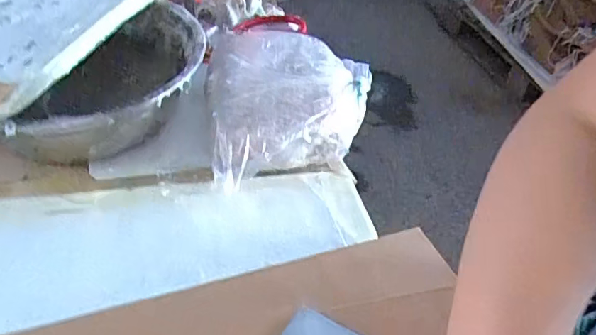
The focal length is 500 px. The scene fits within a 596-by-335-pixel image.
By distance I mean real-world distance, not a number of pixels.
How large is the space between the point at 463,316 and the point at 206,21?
0.49 m

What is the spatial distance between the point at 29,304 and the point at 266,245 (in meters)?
0.17

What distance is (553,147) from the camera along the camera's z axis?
11.01 inches

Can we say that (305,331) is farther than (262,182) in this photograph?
No

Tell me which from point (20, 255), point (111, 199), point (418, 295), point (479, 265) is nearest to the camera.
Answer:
point (479, 265)

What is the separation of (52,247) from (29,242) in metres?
0.02

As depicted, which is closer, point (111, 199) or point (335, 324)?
point (335, 324)

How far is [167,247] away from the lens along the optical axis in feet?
1.25

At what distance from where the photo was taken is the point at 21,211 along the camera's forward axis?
39.4 centimetres

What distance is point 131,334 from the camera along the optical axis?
30.1 cm

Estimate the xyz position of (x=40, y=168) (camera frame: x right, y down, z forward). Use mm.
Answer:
(-220, 1, 426)

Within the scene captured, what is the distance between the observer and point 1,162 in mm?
423

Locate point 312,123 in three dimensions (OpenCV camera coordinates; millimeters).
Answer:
(12, -38, 421)

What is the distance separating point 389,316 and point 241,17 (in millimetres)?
421

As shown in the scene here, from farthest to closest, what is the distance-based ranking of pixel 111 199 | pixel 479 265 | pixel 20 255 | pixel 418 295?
pixel 111 199, pixel 20 255, pixel 418 295, pixel 479 265

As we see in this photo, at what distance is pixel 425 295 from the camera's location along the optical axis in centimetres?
33.4

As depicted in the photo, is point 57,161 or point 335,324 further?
point 57,161

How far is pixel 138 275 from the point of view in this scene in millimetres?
364

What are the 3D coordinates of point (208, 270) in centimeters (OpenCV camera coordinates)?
(-6.6, 7.6, 36.8)

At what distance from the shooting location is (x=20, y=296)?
0.35m

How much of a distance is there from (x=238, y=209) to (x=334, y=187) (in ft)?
0.29

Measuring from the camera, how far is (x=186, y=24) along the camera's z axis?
19.45 inches

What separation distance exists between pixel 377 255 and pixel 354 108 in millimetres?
156
